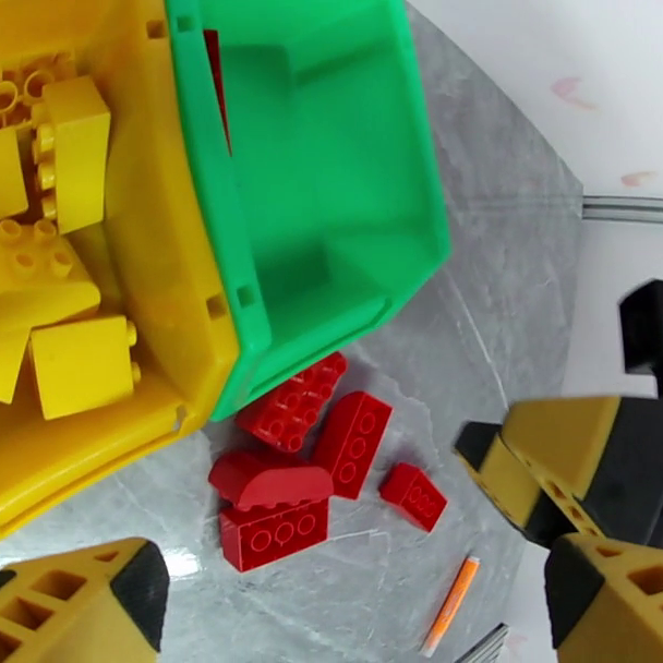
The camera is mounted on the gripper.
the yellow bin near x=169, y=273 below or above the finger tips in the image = above
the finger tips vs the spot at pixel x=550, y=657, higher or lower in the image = higher
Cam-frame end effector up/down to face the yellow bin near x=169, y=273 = up
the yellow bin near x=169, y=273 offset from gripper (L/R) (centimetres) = 6.1 left
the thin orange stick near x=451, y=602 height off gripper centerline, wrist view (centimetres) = 37.9 down
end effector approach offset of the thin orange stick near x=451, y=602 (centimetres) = 20.2
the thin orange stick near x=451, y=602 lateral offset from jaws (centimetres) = 10.3 right
